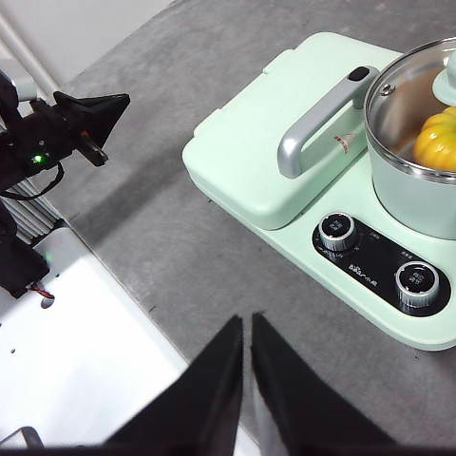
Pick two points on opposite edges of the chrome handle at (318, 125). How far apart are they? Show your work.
True span ~ 13.3 cm
Edge pixels: (279, 167), (373, 67)
Span in pixels = sqrt((373 - 279)**2 + (167 - 67)**2) = 137 px
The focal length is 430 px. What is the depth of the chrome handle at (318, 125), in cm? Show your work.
Distance = focal length * true span / span in pixels = 430 * 13.3 / 137 = 41.7 cm
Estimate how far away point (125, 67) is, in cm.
81.1
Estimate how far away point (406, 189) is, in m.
0.35
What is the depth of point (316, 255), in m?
0.41
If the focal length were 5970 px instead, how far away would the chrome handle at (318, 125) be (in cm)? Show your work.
Distance = focal length * true span / span in pixels = 5970 * 13.3 / 137 = 579.6 cm
